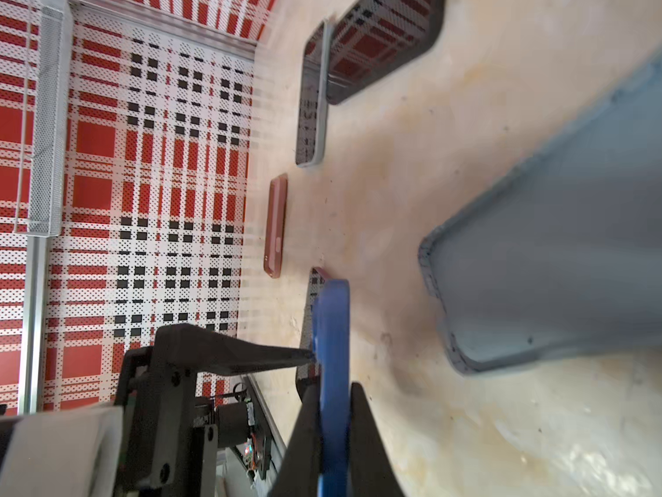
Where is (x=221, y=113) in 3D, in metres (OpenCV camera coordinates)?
(-0.294, -0.342, 0.784)

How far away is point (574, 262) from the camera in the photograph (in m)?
0.12

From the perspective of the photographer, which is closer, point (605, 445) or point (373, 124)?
point (605, 445)

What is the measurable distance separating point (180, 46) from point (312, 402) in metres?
0.91

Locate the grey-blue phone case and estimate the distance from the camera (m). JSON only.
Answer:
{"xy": [609, 234], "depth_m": 0.106}

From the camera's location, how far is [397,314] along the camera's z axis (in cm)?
20.8

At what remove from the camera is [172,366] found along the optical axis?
157 mm

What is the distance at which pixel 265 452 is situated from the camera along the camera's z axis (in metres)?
0.46

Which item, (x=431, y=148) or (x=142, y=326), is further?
(x=142, y=326)

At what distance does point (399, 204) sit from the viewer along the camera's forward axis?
0.21 meters

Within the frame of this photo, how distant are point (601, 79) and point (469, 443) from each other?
0.16m

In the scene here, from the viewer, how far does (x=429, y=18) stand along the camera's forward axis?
0.588 ft

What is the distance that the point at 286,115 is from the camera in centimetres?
47.0

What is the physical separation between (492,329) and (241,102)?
844 millimetres

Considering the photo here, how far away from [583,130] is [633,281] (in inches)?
2.15

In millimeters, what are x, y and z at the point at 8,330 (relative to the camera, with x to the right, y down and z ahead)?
(-679, 160, 623)

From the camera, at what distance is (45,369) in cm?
65.4

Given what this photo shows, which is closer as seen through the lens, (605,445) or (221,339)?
(605,445)
